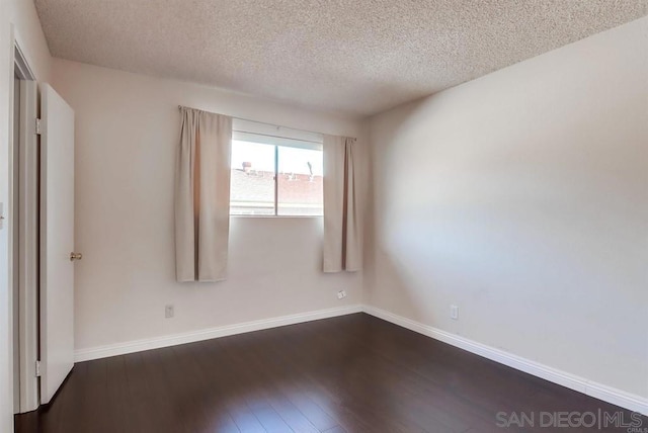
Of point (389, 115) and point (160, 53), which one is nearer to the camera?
point (160, 53)

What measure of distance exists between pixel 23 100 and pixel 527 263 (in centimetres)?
366

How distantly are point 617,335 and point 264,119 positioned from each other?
3513mm

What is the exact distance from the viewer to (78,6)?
2037mm

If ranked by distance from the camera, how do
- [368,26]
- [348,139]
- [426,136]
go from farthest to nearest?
[348,139], [426,136], [368,26]

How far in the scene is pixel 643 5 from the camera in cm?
198

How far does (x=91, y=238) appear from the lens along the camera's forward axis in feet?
9.13

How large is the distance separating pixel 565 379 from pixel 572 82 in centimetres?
218

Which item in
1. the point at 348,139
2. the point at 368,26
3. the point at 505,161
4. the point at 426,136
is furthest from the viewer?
the point at 348,139

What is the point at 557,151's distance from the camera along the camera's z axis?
249 cm

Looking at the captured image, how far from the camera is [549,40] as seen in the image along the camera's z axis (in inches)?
94.0

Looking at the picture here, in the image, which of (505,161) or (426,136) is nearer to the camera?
(505,161)

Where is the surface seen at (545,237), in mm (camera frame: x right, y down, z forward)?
(1716, 161, 2557)

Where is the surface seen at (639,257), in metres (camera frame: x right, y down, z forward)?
(2.02, 0.26, 2.11)

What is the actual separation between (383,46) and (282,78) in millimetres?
1011

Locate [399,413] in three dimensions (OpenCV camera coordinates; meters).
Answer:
(0.47, 1.24, 2.07)

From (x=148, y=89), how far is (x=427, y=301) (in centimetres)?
343

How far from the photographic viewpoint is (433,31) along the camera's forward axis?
7.55 feet

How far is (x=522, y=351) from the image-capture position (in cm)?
268

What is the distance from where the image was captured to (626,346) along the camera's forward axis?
2162 mm

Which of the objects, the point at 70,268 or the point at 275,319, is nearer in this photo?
the point at 70,268

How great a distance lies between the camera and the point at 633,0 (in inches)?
76.4

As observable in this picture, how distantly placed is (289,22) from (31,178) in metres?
1.88
